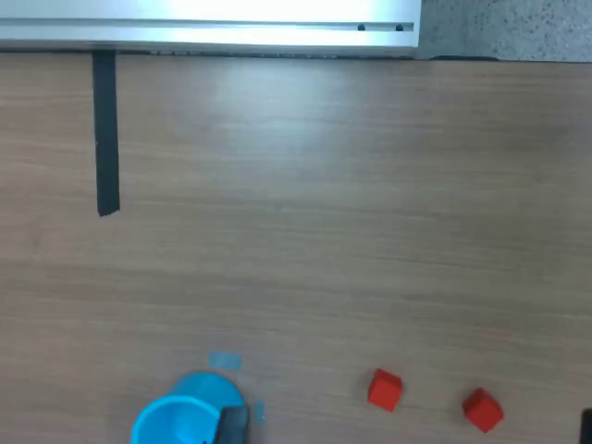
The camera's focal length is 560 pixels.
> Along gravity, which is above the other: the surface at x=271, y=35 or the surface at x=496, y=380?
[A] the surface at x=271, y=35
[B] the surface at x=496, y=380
A
